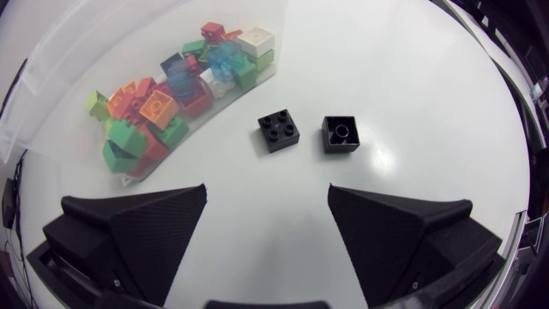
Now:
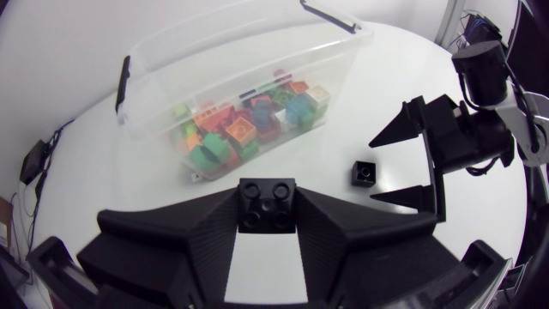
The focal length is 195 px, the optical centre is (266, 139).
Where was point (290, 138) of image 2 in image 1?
[229, 103]
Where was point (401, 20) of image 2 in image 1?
out of view
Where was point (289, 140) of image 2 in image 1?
[228, 105]
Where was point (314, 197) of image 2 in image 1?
on the gripper
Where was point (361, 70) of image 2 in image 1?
[316, 10]
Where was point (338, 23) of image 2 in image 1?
out of view
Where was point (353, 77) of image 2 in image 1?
[307, 18]
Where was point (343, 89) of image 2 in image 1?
[295, 32]
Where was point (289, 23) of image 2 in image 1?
out of view
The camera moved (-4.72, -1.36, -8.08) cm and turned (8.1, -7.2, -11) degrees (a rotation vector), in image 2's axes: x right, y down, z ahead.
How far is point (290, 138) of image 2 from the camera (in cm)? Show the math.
In image 1: (229, 103)
Lens distortion: small
With the camera's turn undone = (229, 103) rotated by (-8.1, 7.2, 11) degrees = (259, 127)
Shift in x = 259 - 290 = -31 px
Pixels from centre = 259 - 266 = -7 px
Depth = (focal length * move right - pixels from centre * move ahead) / shift = (195 * (-4.72) - (-7) * (-8.08)) / (-31) = (-920.4 - 56.56) / (-31) = -976.96 / (-31) = 31.5 cm
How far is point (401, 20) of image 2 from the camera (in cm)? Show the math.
In image 1: out of view, so can't triangulate
Depth by eye ≈ 63.0 cm
